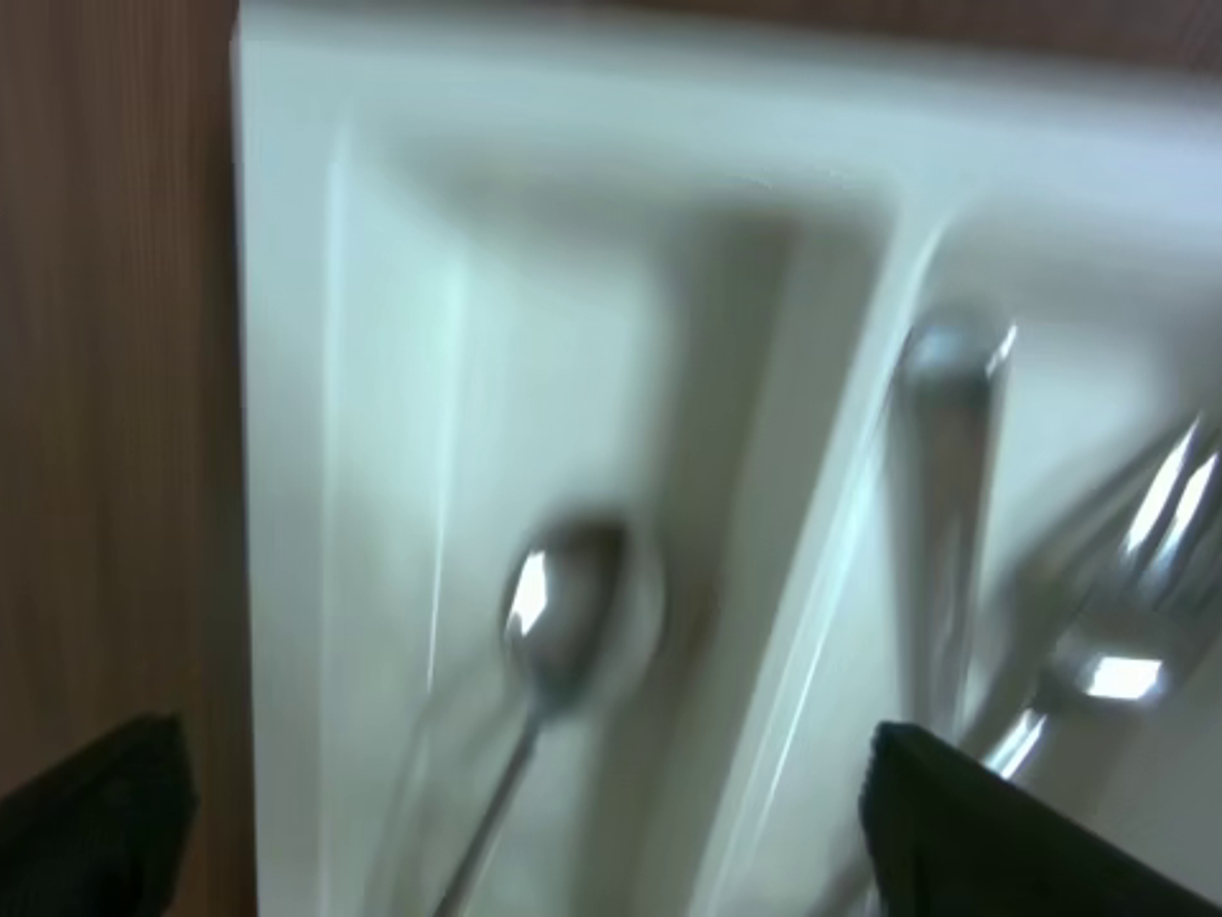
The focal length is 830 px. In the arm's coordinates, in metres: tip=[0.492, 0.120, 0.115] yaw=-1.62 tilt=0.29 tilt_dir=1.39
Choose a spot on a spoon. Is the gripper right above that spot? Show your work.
Spoon: pixel (586, 582)
Going straight down, the gripper lands at: (663, 419)
Error right in the image ≈ -0.017 m
Error up in the image ≈ -0.049 m
Image right, in the arm's axes = (cos(yaw), sin(yaw)) = (cos(-1.62), sin(-1.62)) = (-0.049, -0.999)
Image up, in the arm's axes = (-sin(yaw), cos(yaw)) = (0.999, -0.049)
Move = error right × image right + error up × image up = -0.017 × (-0.049, -0.999) + (-0.049) × (0.999, -0.049) = (-0.048, 0.019) m
New position = tip + move = (0.492, 0.120) + (-0.048, 0.019) = (0.444, 0.139) m
Distance to move = √((-0.048)² + 0.019²) = 0.052 m
Lined up (within 0.02 m)? 0.052 ≥ 0.02, so no
